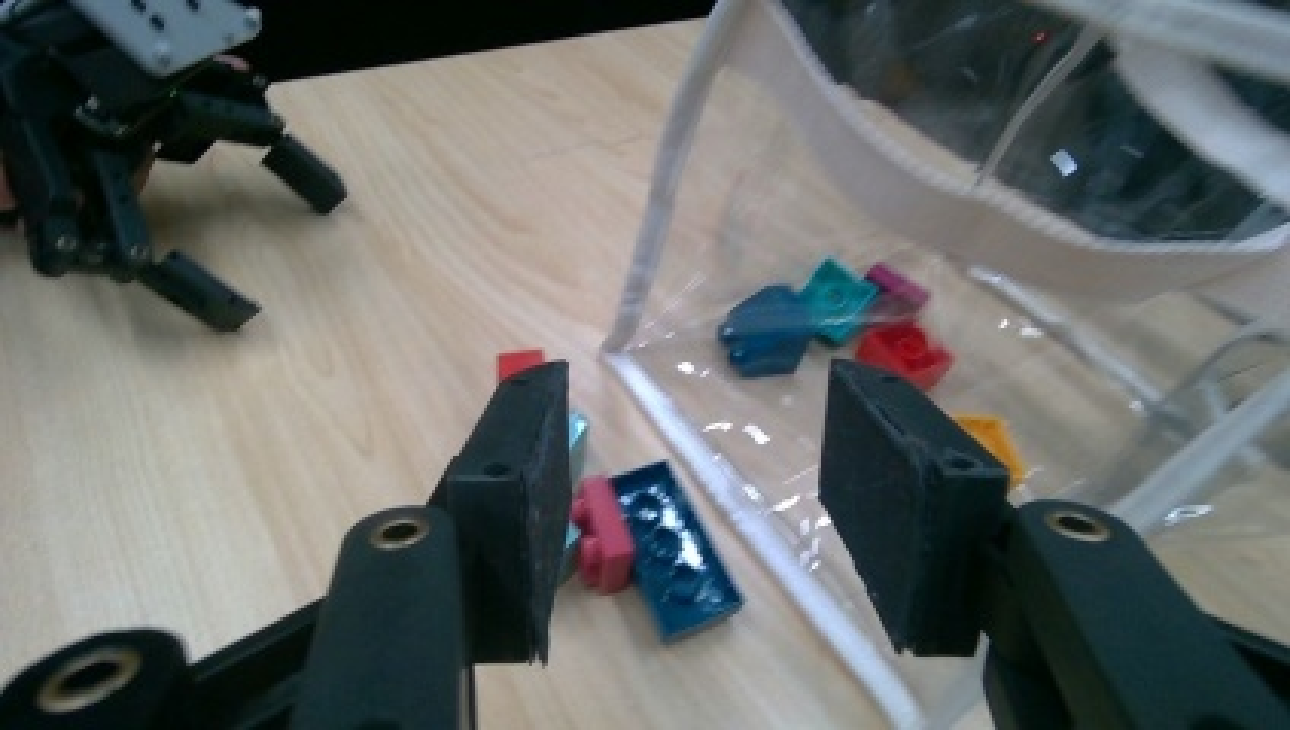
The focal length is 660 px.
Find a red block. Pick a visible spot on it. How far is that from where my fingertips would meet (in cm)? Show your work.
Where the fingertips would meet: pixel (696, 404), depth ≈ 11.2 cm
Red block: pixel (606, 549), depth ≈ 22.4 cm
Ahead = object depth - fingertip depth = 22.4 - 11.2 = 11.2 cm
Right of the fingertips ≈ -2.1 cm
Down from the fingertips ≈ 5.6 cm
Straight-line distance = √(ahead² + right² + down²) = √(11.2² + (-2.1)² + 5.6²) = 12.7 cm
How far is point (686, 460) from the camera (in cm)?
28.0
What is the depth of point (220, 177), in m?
0.371
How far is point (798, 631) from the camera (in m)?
0.240
